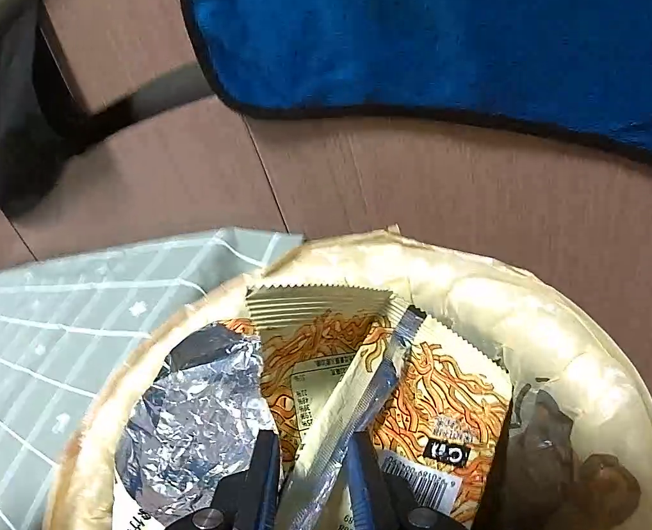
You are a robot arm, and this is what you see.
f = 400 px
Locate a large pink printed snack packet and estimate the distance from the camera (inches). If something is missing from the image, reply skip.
skip
Looking at this photo, what's the depth of point <414, 261>?
7.0 inches
what is the distance from camera to point <145, 249> minus the distance to the orange noodle wrapper seen at <445, 393>
If something is missing from the image, reply skip.
8.3 inches
Report the point-to-point distance between point <636, 347> and point <144, 59>.
16.3 inches
